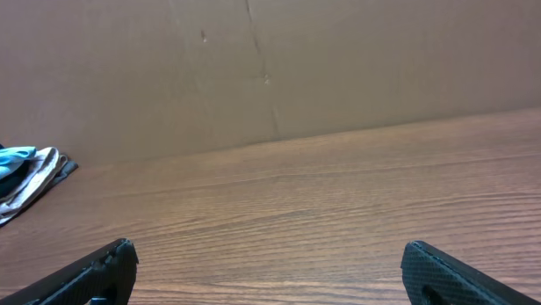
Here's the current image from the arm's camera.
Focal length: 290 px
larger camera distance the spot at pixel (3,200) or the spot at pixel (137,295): the spot at pixel (3,200)
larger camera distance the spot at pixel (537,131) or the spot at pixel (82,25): the spot at pixel (82,25)
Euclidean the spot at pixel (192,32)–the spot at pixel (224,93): 5.3 inches
